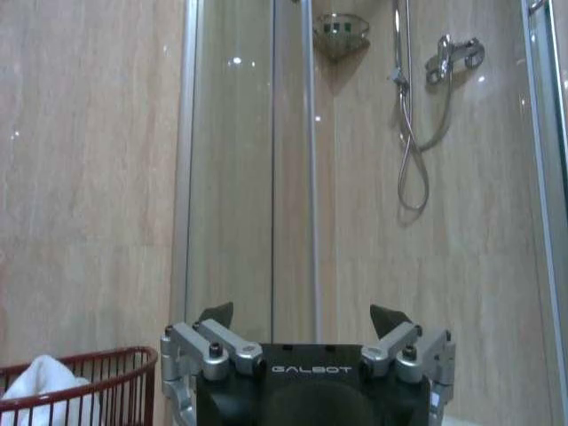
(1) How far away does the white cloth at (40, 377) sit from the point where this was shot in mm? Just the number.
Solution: 532
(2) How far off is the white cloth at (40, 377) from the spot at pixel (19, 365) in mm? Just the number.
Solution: 76
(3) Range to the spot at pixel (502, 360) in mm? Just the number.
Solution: 974
